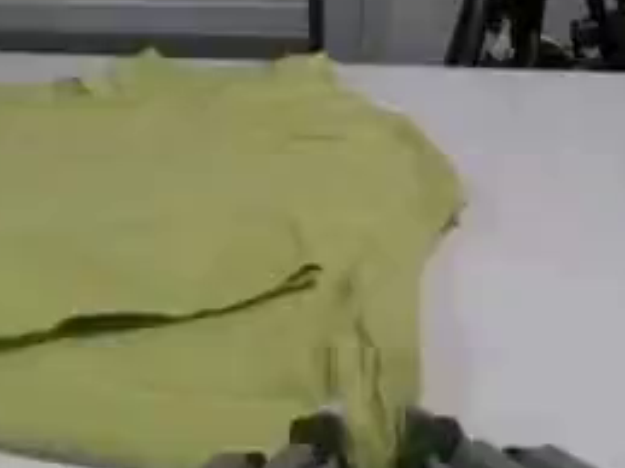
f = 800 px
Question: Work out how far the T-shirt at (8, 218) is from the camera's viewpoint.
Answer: 0.354 meters

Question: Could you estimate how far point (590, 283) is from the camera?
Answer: 0.299 meters

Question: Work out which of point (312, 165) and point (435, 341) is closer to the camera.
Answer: Point (435, 341)

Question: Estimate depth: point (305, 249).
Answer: 0.317 meters

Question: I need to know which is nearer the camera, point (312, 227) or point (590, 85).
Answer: Point (312, 227)

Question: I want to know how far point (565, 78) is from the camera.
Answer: 0.526 meters

